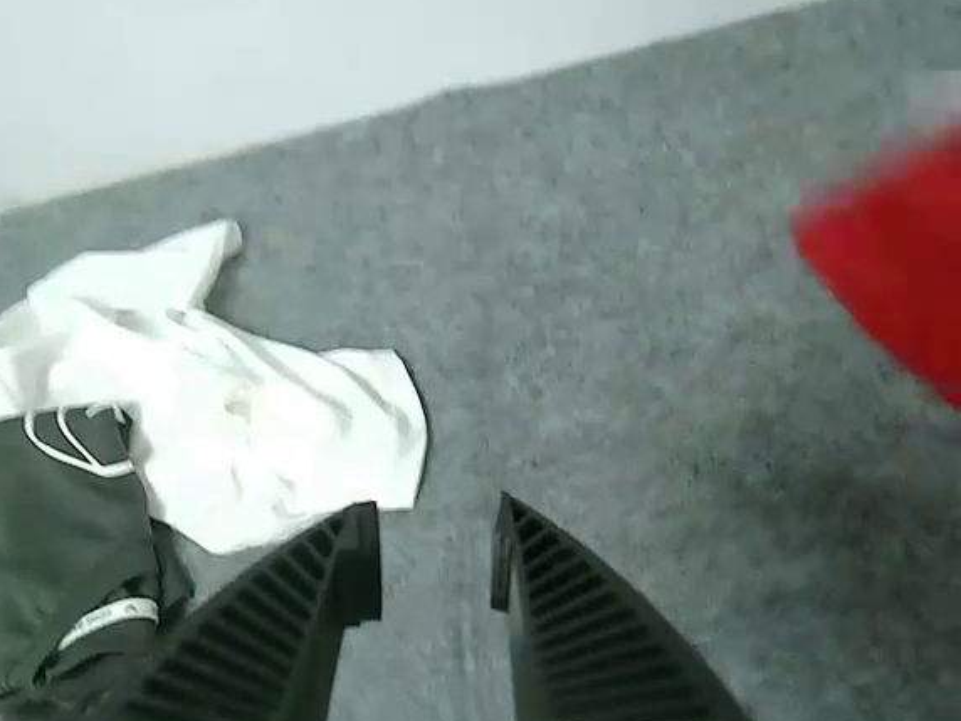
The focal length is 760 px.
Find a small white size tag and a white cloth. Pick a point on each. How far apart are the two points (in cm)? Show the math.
Small white size tag: at (130, 607), depth ≈ 38.4 cm
White cloth: at (261, 434), depth ≈ 41.1 cm
Gap in the image plane ≈ 10.5 cm
Depth gap = 41.1 − 38.4 = 2.7 cm
Total distance = √(gap in the image plane² + depth gap²) = √(10.5² + 2.7²) = 10.8 cm
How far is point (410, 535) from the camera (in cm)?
37.7
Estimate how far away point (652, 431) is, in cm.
36.2
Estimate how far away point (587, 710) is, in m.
0.084
